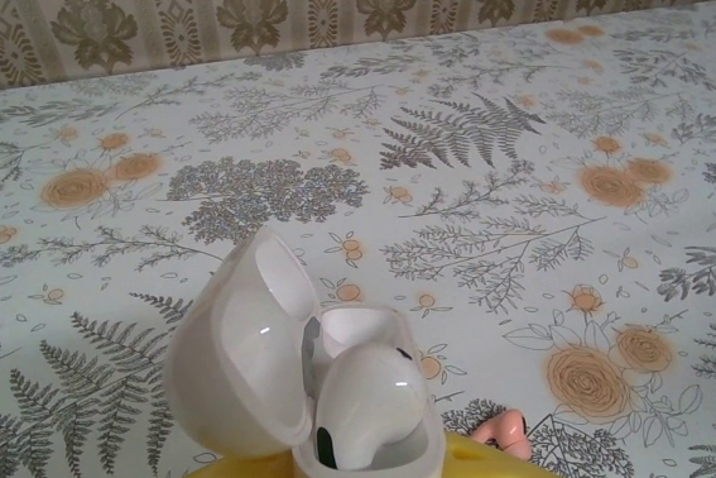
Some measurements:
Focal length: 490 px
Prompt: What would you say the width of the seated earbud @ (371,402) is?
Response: 1.5 cm

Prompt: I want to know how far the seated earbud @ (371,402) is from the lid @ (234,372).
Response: 1.8 cm

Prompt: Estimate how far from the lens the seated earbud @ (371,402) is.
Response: 6.5 cm

